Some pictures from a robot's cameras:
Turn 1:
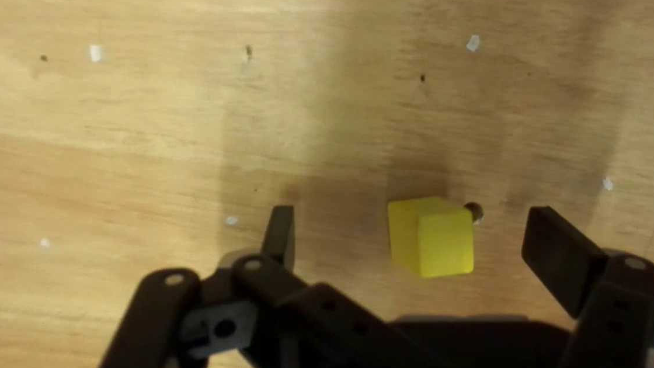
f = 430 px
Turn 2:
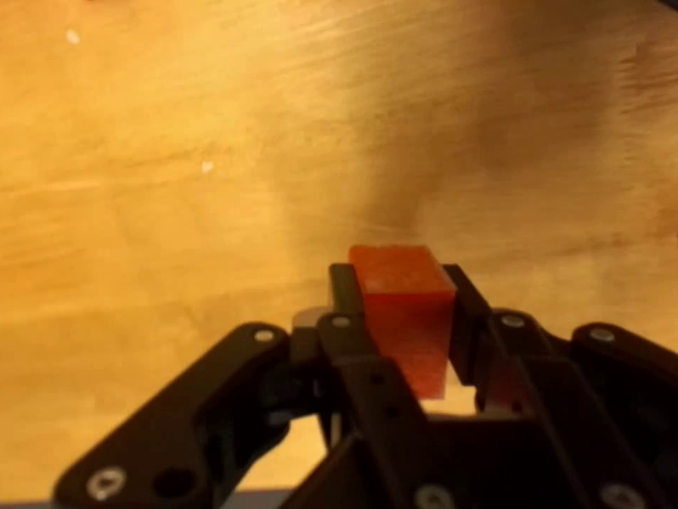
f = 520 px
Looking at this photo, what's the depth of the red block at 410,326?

Roughly 14.8 cm.

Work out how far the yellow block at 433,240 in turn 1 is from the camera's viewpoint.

Its depth is about 16.2 cm.

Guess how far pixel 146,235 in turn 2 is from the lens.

It's roughly 25.5 cm from the lens.

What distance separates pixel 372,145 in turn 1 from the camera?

About 17.2 cm from the camera.

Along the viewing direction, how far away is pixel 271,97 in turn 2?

21.8 cm or so.

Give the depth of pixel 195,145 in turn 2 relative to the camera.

Estimated at 23.1 cm.

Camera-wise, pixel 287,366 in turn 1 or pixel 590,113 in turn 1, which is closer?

It's pixel 287,366 in turn 1.

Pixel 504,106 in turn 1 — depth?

16.5 cm.

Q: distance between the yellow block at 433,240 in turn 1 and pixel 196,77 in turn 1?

About 11.0 cm apart.

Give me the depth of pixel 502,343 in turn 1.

Estimated at 8.8 cm.

